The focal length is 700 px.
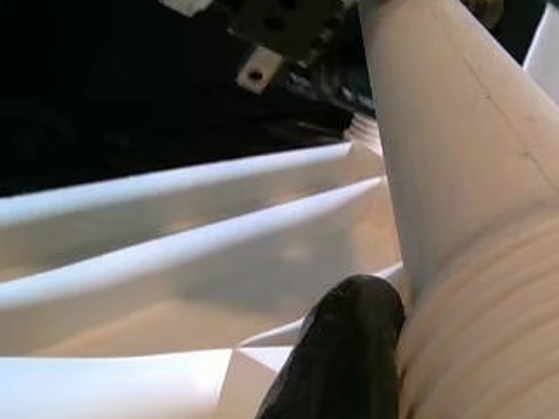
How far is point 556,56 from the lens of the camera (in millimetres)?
577

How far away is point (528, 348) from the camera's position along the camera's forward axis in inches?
2.29

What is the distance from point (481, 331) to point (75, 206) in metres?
0.271

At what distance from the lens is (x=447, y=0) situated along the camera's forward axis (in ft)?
0.556

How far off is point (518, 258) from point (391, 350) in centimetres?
1.6

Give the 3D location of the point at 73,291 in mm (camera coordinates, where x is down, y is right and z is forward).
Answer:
(30, -75, 267)

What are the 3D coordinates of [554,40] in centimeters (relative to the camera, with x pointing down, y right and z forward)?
(-14.4, 23.4, 57.7)

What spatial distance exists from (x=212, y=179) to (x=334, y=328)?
13.37 inches

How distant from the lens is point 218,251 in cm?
33.0

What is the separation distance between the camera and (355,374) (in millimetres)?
64

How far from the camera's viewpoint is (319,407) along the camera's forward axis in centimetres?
6.2

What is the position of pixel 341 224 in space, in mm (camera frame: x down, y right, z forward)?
(9, 40, 438)

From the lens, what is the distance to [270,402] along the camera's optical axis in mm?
67

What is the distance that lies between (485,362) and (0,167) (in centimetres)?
36.7

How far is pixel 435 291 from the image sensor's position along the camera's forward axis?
0.239ft

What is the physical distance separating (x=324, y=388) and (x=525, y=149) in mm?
50

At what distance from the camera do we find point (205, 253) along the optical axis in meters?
0.322
